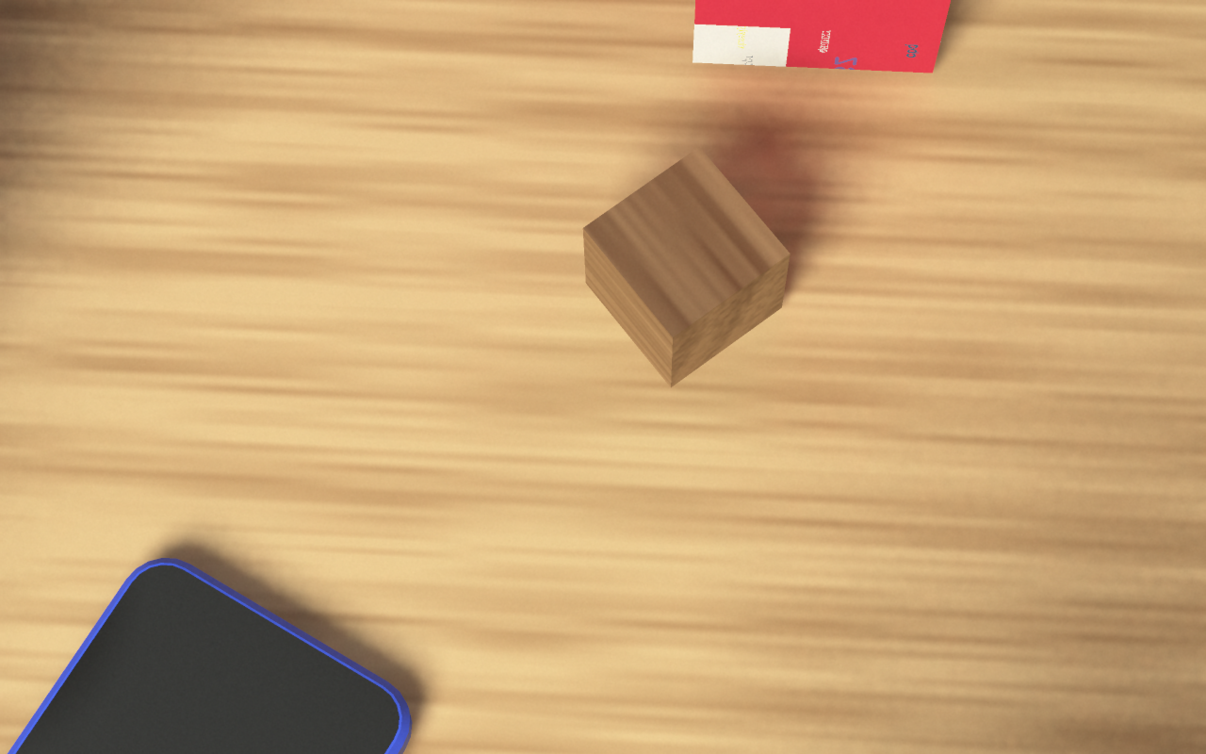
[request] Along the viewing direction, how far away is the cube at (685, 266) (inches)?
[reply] The cube at (685, 266) appears at a camera distance of 20.3 in.
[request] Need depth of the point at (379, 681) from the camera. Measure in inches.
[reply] In camera coordinates, the point at (379, 681) has a depth of 20.1 in.
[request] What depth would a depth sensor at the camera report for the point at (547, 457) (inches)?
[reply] The point at (547, 457) lies at roughly 21.0 in from the camera.
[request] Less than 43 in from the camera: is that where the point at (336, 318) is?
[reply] Yes
